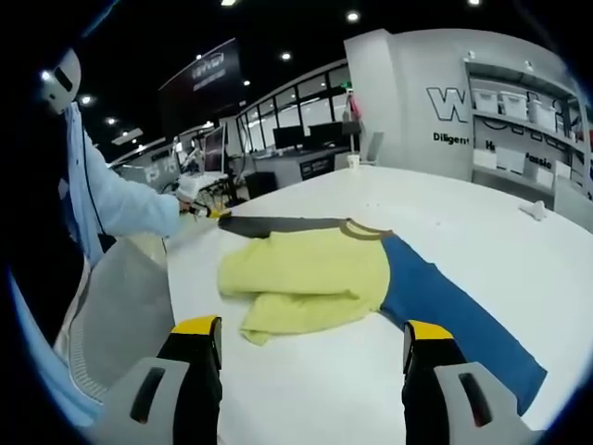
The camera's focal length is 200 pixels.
Q: how far apart the garment at pixel <315, 269> and pixel <437, 132>
Answer in millimeters.
A: About 2622 mm.
Q: how far apart pixel <369, 71> and pixel <343, 280>
Answer in millimeters.
A: About 2890 mm.
Q: how far apart pixel <242, 299> and pixel <203, 249>
Answer in millimeters.
A: About 268 mm.
